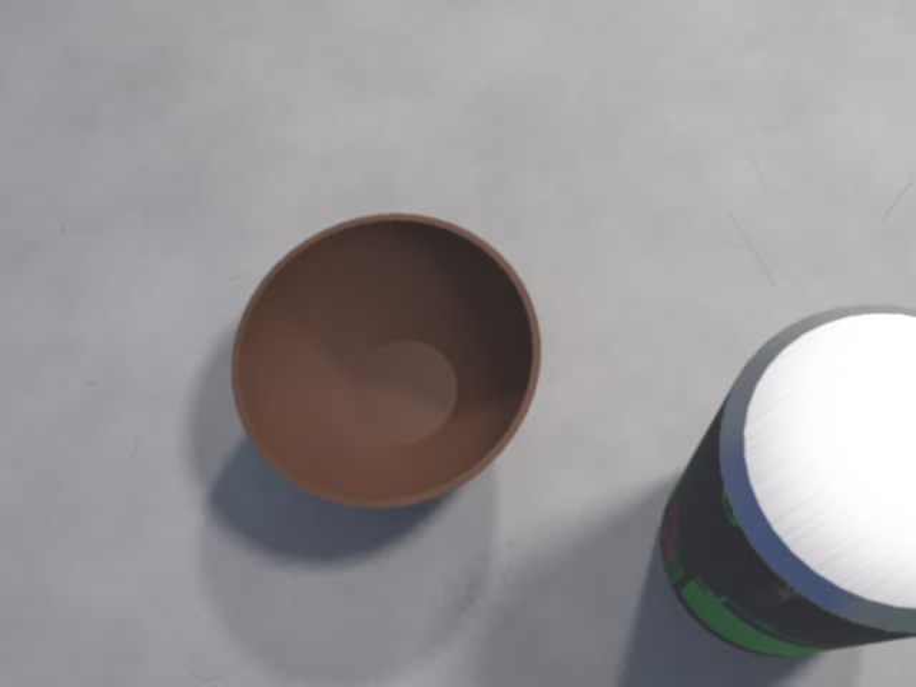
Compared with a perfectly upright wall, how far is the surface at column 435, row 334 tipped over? 49°
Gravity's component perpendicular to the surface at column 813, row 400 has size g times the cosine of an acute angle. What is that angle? 0°
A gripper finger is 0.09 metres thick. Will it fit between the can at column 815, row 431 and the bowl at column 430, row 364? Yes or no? No
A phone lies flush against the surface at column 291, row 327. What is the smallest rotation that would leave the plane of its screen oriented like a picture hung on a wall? 34°
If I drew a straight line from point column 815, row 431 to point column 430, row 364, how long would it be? 0.16 metres
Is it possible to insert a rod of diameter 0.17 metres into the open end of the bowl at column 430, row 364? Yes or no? No
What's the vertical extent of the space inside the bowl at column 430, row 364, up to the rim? 0.04 metres
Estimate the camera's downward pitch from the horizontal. 68°
